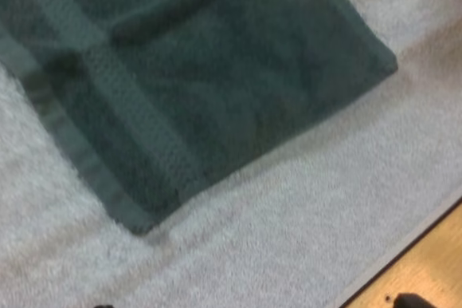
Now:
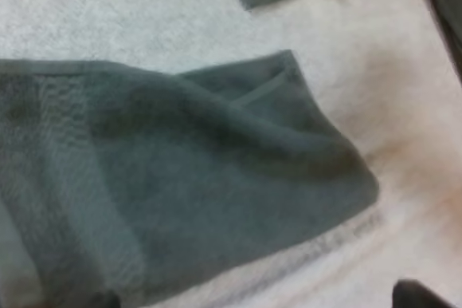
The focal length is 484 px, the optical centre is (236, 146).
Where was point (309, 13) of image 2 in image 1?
out of view
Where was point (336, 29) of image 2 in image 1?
out of view
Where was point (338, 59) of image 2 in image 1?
out of view
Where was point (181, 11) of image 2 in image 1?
out of view
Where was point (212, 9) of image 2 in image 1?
out of view
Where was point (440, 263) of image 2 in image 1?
out of view
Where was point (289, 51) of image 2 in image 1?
out of view
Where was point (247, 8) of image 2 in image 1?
out of view
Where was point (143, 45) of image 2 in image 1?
out of view
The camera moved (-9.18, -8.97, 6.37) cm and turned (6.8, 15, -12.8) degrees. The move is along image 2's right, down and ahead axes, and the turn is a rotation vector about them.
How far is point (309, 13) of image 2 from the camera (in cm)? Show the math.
Same point in image 1: out of view, so can't triangulate
Depth by eye ≈ 49.1 cm
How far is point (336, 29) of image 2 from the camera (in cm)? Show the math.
Same point in image 1: out of view, so can't triangulate
Depth by eye ≈ 50.9 cm
